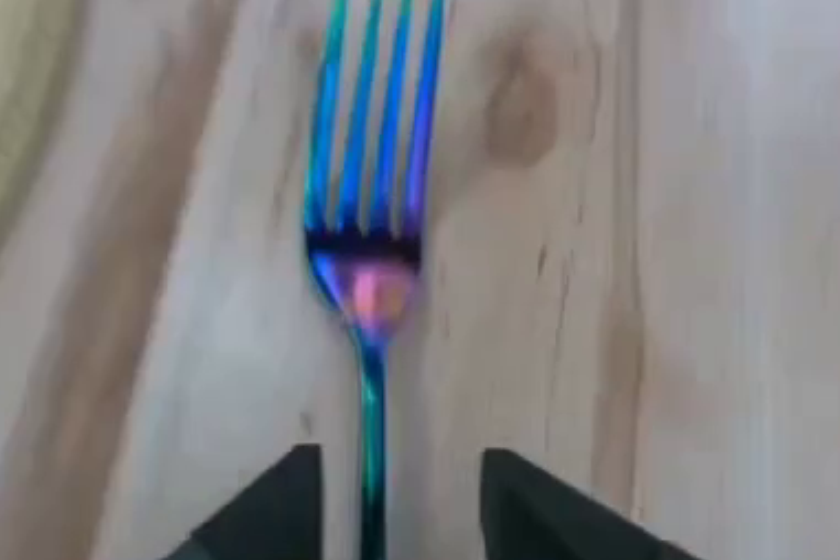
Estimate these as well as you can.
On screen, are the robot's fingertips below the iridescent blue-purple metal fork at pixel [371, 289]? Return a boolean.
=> True.
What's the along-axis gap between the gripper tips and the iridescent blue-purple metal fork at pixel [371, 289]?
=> 3.6 centimeters.
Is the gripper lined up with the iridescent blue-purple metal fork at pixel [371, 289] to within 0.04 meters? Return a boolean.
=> True
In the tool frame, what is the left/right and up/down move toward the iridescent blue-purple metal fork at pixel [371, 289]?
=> 0.6 centimeters left, 2.2 centimeters up.
